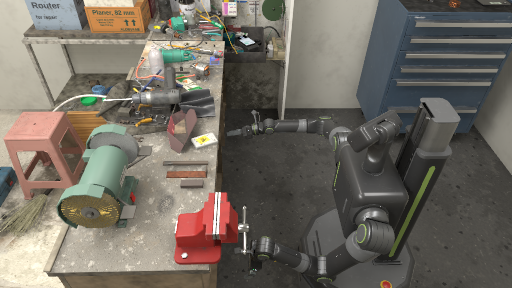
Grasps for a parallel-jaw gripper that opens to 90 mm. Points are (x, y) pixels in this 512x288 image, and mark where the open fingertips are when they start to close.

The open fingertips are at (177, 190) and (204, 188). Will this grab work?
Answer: No

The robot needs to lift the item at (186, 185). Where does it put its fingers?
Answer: [[178, 185], [205, 185]]

